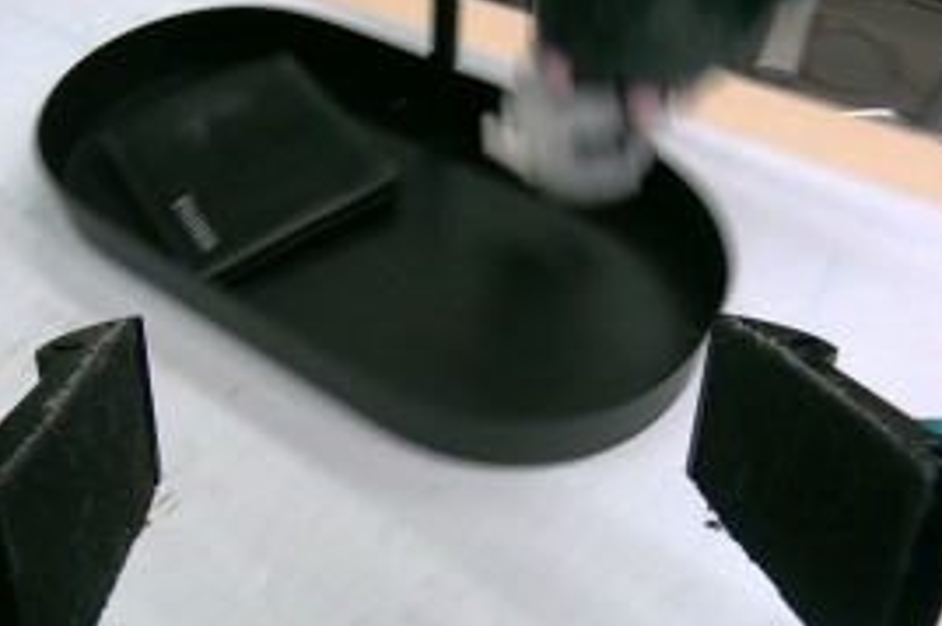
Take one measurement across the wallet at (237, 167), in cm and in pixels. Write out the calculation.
True size ~ 9.6 cm
Edges: (148, 215), (342, 112)
Apparent size = sqrt((342 - 148)**2 + (215 - 112)**2) = 220 px
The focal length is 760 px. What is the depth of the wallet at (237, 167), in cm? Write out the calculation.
Distance = focal length * true size / apparent size = 760 * 9.6 / 220 = 33.2 cm
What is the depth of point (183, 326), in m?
0.29
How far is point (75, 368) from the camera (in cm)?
8.8
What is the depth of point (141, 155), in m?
0.33
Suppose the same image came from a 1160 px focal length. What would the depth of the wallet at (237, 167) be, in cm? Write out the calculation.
Distance = focal length * true size / apparent size = 1160 * 9.6 / 220 = 50.6 cm
